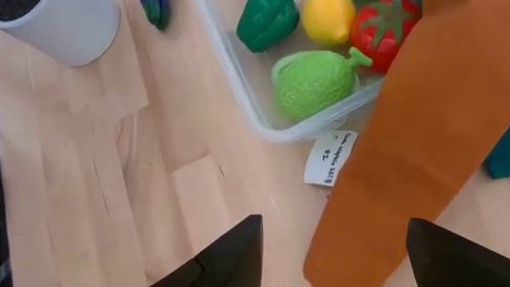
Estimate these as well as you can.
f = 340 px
Ignoring sideways offset, the white label at (334,145) is ahead of the fingertips along the tool axis by one hundred sixty-nine millimetres.
Between the orange cloth at (478,48) and the yellow lemon at (328,11), the closer to the fingers is the orange cloth.
Reaching the dark green pepper at (270,17) means the fingers travel thirty-three millimetres left, seventy-seven millimetres up and two hundred seven millimetres forward.
The off-center distance of the white label at (334,145) from the gripper centerline is seventeen millimetres right.
